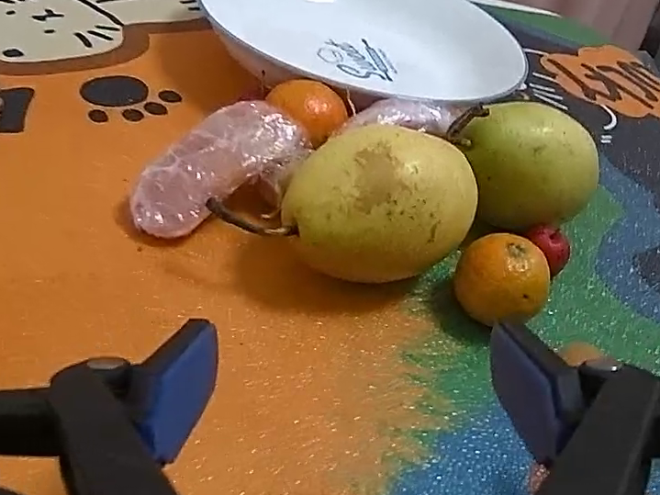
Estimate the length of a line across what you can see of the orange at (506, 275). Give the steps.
True size ≈ 3.9 cm
Edges: (452, 285), (548, 269)
Apparent size = √((548 − 452)² + (285 − 269)²) = 97 px
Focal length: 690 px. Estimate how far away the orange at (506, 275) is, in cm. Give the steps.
Depth = focal length × true size ÷ apparent size = 690 × 3.9 ÷ 97 = 27.7 cm
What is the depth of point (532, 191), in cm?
29.4
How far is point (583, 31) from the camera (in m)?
0.622
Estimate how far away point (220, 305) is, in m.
0.246
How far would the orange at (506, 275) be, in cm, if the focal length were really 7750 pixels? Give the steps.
Depth = focal length × true size ÷ apparent size = 7750 × 3.9 ÷ 97 = 311.6 cm
